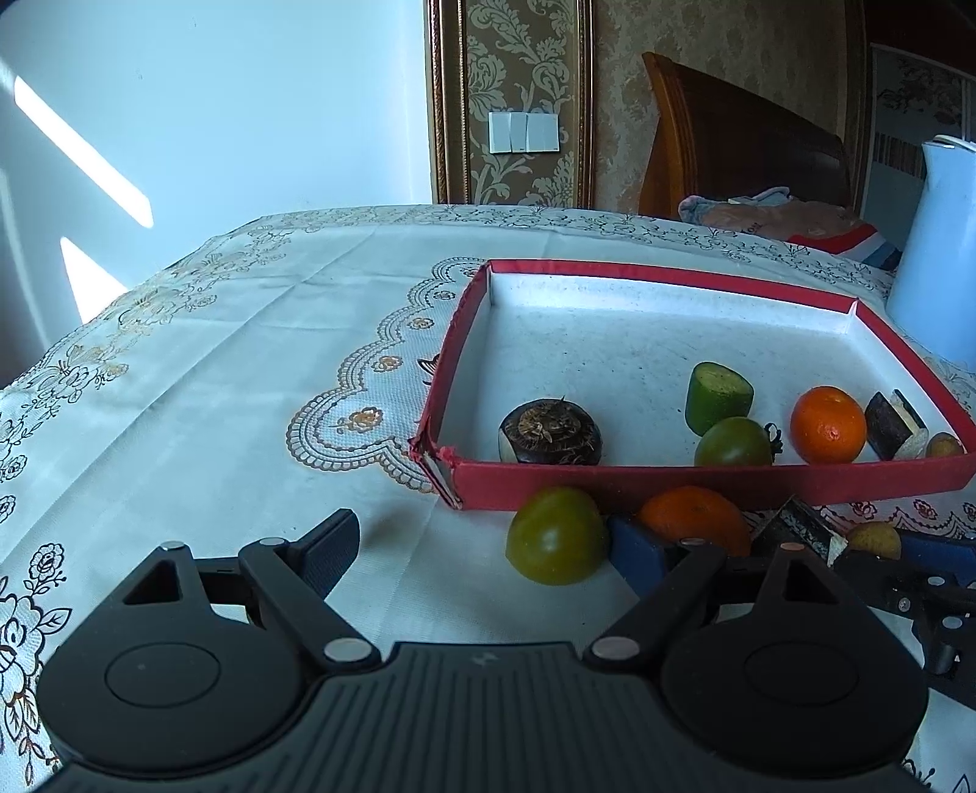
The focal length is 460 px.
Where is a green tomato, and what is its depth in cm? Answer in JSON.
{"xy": [557, 540], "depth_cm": 13.5}
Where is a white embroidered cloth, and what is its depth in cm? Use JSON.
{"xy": [242, 398], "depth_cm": 24.3}
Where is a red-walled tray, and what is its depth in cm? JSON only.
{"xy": [669, 307], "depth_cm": 30.8}
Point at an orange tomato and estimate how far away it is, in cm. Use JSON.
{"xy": [828, 427], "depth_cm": 17.1}
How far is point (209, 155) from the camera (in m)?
0.625
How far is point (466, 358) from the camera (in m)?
0.241
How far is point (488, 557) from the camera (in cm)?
16.0
